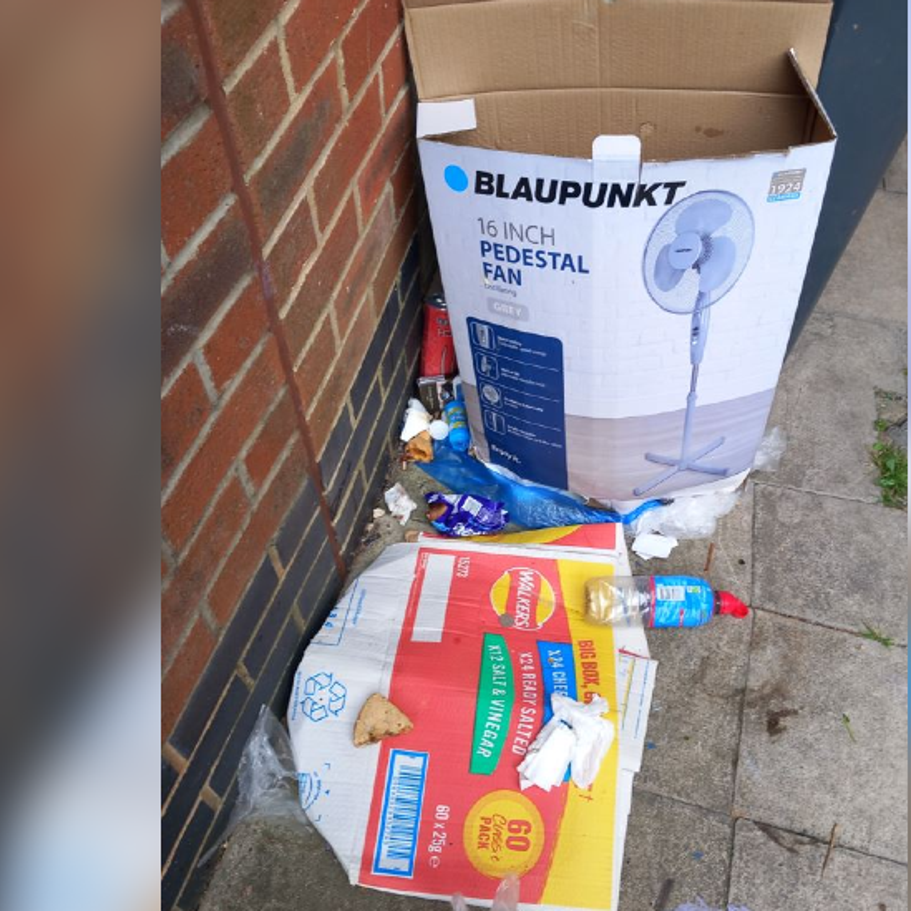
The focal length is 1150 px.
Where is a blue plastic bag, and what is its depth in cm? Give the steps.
Pixel: (520, 493)
Edge pixels: (417, 463), (631, 523)
Size in the image = √((631 - 417)² + (523 - 463)²) = 222 px
Physical size ≈ 29.8 cm
Depth = focal length · physical size / size in the image = 1150 · 29.8 / 222 = 154.4 cm
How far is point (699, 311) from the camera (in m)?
1.311
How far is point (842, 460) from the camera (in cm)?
161.0
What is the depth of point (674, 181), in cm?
118.4
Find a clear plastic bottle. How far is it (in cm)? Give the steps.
Pixel: (659, 601)
Edge pixels: (586, 598), (747, 606)
Size in the image = √((747 - 586)² + (606 - 598)²) = 161 px
Physical size ≈ 19.2 cm
Depth = focal length · physical size / size in the image = 1150 · 19.2 / 161 = 137.1 cm
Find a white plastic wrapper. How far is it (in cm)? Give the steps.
Pixel: (689, 516)
Edge pixels: (636, 531), (735, 503)
Size in the image = √((735 - 636)² + (531 - 503)²) = 103 px
Physical size ≈ 13.7 cm
Depth = focal length · physical size / size in the image = 1150 · 13.7 / 103 = 153.0 cm
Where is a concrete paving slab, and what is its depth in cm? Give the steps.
Pixel: (818, 737)
Edge pixels: (795, 621), (858, 850)
Size in the image = √((858 - 795)² + (850 - 621)²) = 238 px
Physical size ≈ 26.8 cm
Depth = focal length · physical size / size in the image = 1150 · 26.8 / 238 = 129.5 cm
